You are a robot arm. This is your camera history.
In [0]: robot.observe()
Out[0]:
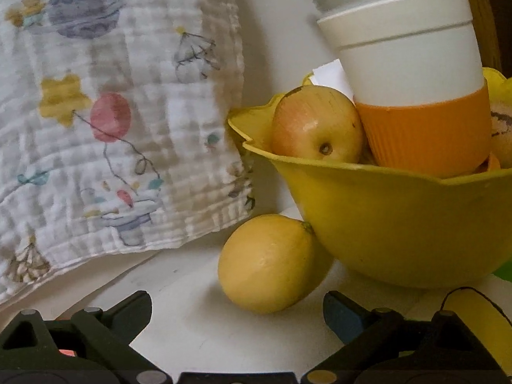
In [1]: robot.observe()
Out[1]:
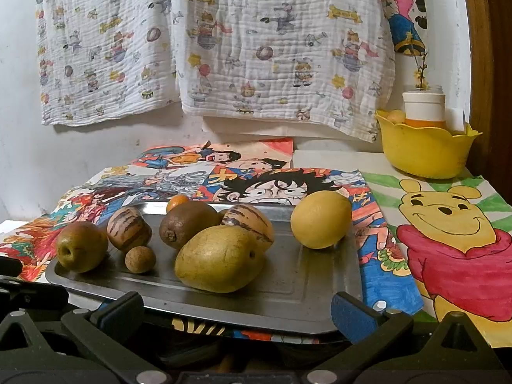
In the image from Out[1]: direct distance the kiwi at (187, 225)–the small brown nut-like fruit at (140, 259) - 6 cm
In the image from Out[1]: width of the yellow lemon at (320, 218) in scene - 6 cm
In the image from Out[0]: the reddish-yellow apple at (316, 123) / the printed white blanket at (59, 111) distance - 14 cm
